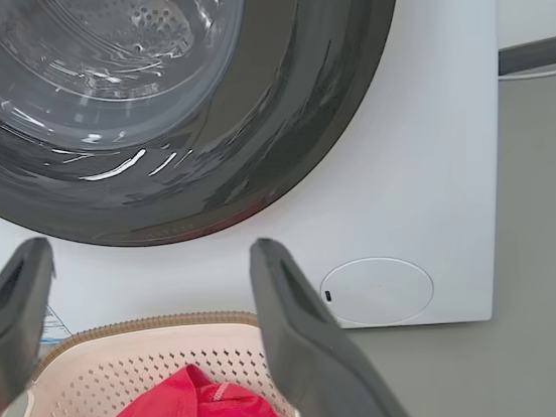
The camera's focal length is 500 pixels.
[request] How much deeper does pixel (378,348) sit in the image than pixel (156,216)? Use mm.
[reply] ~165mm
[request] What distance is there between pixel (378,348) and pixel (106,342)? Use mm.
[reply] ~303mm
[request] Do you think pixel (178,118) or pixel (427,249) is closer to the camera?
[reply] pixel (178,118)
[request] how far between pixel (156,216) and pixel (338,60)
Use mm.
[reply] ~213mm
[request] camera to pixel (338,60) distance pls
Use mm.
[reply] ~336mm
